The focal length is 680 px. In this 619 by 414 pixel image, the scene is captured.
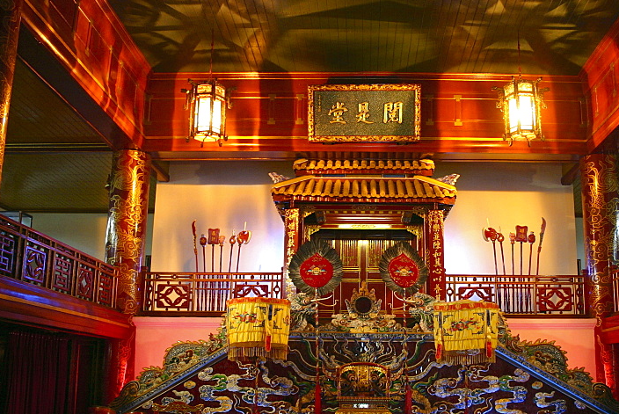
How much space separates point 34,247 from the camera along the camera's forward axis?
717 centimetres

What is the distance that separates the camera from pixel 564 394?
303 inches

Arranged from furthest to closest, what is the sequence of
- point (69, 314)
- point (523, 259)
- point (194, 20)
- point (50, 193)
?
point (50, 193) > point (523, 259) > point (194, 20) > point (69, 314)

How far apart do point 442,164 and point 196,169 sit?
4.34 metres

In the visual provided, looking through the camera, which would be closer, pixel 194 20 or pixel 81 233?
pixel 194 20

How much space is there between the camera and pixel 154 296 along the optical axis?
33.1ft

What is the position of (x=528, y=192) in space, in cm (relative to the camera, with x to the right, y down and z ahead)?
(385, -27, 1168)

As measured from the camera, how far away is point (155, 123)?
10554mm

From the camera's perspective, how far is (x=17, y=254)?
22.3ft

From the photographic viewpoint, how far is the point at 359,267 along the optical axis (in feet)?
35.2

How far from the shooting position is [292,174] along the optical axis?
40.0ft

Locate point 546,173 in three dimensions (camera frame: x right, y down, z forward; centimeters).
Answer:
(420, -60, 1177)

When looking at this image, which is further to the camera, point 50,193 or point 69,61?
point 50,193

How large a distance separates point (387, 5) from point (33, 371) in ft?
19.6

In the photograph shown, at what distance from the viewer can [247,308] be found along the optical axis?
727 cm

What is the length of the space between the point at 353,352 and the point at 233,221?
14.0ft

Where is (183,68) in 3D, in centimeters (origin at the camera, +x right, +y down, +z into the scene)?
(-191, -211, 1058)

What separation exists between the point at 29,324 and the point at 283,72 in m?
5.42

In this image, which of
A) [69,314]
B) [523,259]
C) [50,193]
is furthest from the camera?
[50,193]

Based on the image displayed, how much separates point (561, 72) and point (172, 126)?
599 centimetres

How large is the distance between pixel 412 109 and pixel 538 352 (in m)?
4.15

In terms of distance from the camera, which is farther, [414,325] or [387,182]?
[387,182]

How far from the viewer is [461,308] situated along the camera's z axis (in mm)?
7307
